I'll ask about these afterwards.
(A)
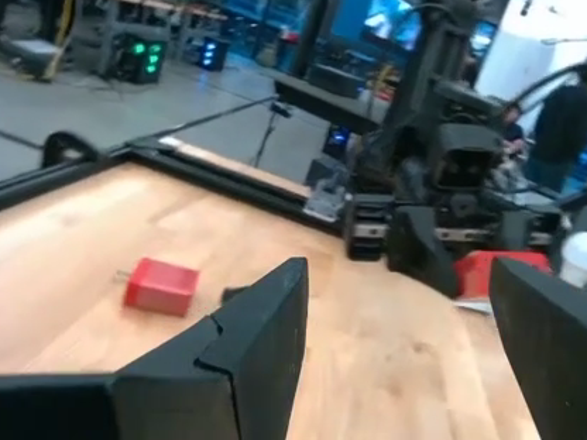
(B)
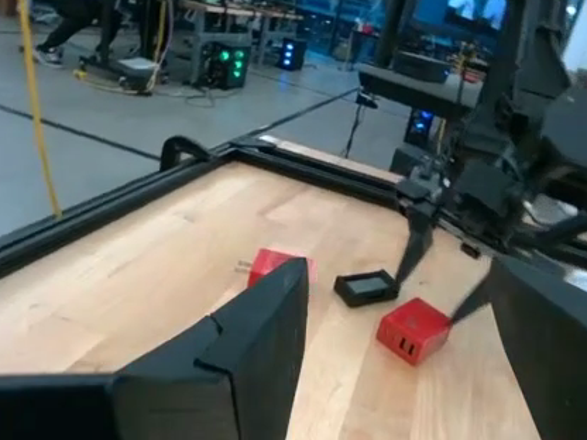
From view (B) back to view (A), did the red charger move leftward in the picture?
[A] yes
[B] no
A
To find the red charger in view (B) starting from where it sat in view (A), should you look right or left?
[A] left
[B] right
B
